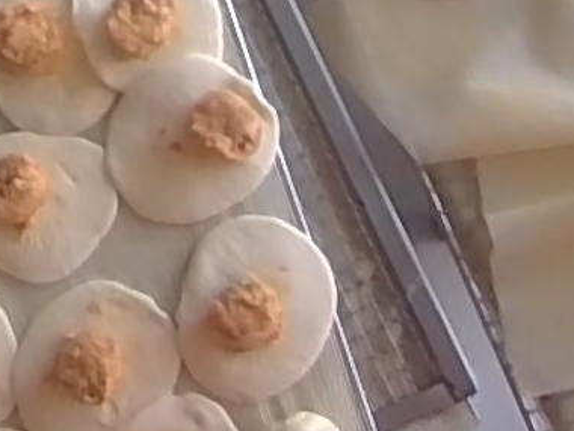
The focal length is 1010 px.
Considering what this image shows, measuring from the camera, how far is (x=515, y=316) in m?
0.610

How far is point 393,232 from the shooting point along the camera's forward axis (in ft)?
1.994

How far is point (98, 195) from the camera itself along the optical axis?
600 millimetres

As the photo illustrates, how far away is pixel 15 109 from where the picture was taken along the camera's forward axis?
59.5cm

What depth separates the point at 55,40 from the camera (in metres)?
0.583

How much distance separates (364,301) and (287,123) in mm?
116

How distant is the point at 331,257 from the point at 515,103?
0.455ft

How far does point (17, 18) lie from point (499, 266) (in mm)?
316

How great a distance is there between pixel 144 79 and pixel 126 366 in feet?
0.555

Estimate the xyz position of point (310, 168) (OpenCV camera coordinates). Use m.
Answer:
(0.014, -0.028, 0.612)

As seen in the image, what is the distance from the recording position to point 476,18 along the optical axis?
60.3 cm

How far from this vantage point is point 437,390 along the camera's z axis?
60.6 centimetres

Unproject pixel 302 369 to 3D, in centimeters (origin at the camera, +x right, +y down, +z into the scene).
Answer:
(0.9, 9.0, 59.8)

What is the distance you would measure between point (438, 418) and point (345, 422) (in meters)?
0.056

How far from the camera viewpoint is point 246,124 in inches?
22.82

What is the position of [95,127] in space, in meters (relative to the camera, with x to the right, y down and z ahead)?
(-0.114, -0.052, 0.598)

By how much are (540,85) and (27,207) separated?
0.303 meters

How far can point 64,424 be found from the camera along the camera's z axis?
0.590 metres
